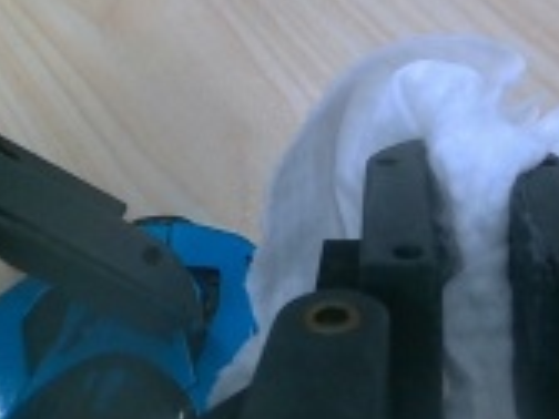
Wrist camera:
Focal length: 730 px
> How far is pixel (114, 64) from where the picture was taken in m? Answer in JSON.
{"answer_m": 0.203}
> what depth is pixel (430, 267) at
(in m) Answer in JSON.
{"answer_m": 0.064}
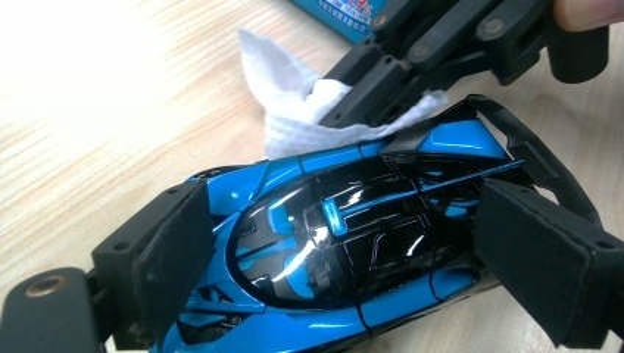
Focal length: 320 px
> How far is pixel (206, 33) from where the picture was taken in m? Answer in JSON.
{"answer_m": 0.190}
> what depth is pixel (364, 339) at
(in m) Answer in JSON.
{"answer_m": 0.088}
